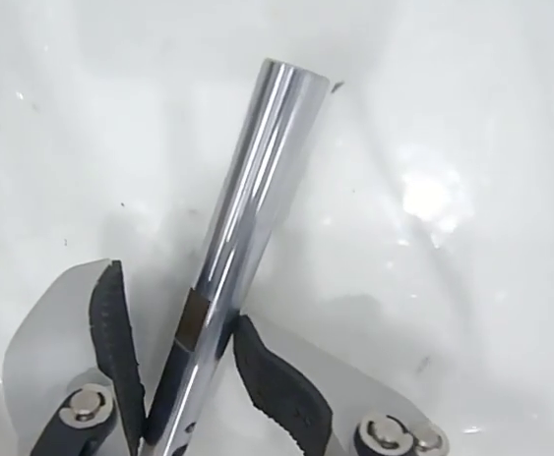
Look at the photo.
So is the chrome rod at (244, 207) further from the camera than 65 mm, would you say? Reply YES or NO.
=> YES
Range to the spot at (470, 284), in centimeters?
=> 11.3
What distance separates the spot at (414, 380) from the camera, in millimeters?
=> 120
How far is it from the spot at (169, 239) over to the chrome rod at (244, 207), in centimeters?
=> 2.9
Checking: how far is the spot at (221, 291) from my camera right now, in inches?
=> 4.1
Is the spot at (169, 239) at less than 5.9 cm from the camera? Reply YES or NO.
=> NO
